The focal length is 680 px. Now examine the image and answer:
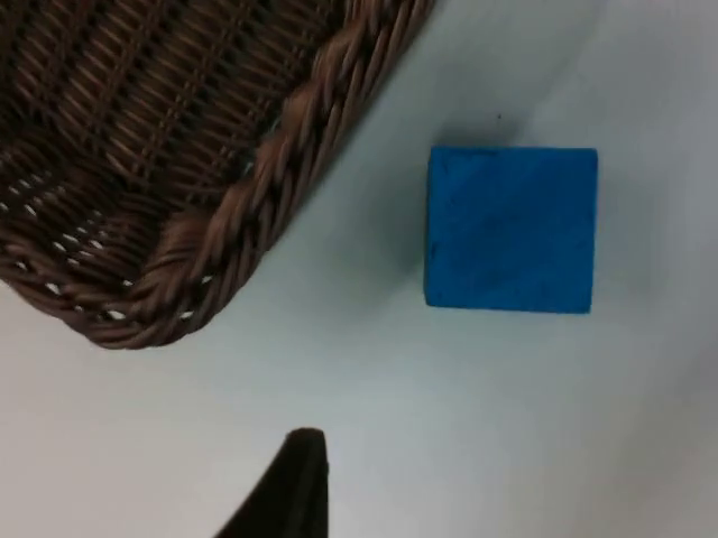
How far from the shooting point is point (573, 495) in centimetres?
25.8

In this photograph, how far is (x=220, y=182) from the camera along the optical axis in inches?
9.87

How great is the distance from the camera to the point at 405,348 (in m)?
0.259

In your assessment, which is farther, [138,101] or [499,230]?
[138,101]

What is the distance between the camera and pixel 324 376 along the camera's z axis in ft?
0.859

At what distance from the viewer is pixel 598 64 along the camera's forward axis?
0.252 metres

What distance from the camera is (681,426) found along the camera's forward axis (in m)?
0.254

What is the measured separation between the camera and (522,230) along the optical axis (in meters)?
0.207

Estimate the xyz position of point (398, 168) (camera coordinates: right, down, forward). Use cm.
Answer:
(1.6, -4.5, 25.8)

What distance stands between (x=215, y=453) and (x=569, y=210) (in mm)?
159

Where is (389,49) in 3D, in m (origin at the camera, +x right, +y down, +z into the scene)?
(0.009, -0.068, 0.197)

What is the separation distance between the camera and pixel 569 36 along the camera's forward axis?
0.253 metres

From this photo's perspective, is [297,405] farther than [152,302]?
Yes

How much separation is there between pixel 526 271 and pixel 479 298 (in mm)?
16

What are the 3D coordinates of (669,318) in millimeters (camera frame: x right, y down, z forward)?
(115, 11, 253)

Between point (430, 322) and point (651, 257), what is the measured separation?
0.084 metres

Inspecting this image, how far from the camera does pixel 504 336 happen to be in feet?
0.844

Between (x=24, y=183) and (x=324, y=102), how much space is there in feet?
0.353

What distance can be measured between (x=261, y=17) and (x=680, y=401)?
20.7 cm

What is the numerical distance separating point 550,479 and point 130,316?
0.534ft
